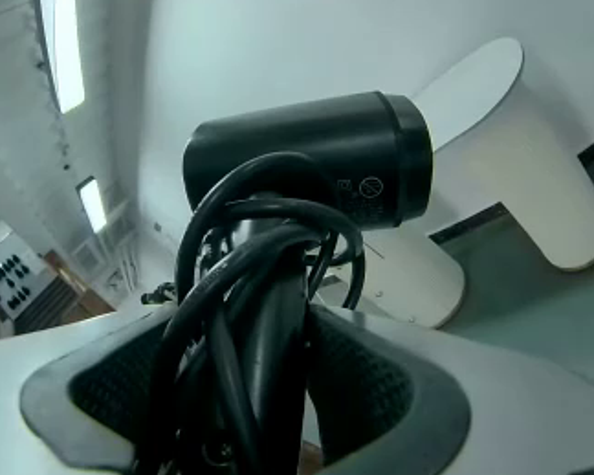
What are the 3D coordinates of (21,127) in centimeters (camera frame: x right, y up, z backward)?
(-187.2, 66.1, -121.4)

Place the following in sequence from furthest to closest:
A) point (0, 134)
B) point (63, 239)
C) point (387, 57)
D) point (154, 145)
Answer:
point (63, 239)
point (154, 145)
point (0, 134)
point (387, 57)

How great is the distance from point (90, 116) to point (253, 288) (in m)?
2.61

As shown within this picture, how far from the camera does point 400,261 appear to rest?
1150 mm

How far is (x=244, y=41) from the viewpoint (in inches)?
43.39

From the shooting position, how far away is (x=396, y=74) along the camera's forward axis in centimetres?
99.3

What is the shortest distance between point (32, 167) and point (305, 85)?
2219 mm

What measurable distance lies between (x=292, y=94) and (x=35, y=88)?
1.68 metres

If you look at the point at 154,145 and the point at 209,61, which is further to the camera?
the point at 154,145

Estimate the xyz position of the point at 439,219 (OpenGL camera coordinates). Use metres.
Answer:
(0.779, 0.077, -1.484)

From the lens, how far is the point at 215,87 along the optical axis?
1.40m

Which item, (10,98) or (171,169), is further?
(171,169)

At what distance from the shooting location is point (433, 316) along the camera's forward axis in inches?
48.97

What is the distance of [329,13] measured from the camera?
882 mm

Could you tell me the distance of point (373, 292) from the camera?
1221 millimetres

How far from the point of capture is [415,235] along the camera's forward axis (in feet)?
3.96

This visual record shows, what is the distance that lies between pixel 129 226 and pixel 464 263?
4611mm

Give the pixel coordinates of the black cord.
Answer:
(237, 316)
